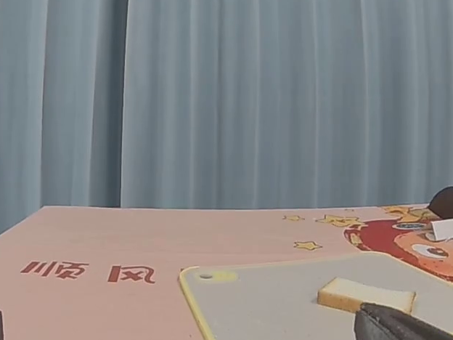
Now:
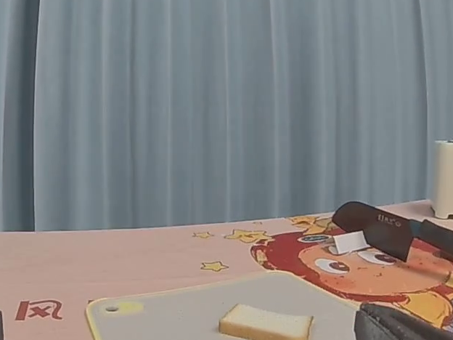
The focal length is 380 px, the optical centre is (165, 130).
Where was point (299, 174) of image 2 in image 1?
[389, 168]
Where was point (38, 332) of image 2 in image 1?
[131, 293]
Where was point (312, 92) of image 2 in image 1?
[404, 82]
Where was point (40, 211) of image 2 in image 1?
[126, 193]
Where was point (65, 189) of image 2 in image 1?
[152, 173]
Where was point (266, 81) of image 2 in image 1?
[357, 70]
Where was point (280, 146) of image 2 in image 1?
[370, 138]
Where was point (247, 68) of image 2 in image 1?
[337, 56]
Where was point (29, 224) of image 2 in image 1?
[116, 204]
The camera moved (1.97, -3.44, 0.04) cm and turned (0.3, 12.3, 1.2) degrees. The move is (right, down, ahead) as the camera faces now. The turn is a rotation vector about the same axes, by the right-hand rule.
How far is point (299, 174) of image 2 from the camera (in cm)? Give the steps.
Match in image 1: (389, 168)
Lens distortion: too large to triangulate
Depth by eye ≈ 134.9 cm
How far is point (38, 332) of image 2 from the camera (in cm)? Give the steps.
Match in image 1: (131, 293)
Lens distortion: too large to triangulate
Depth by eye ≈ 32.1 cm
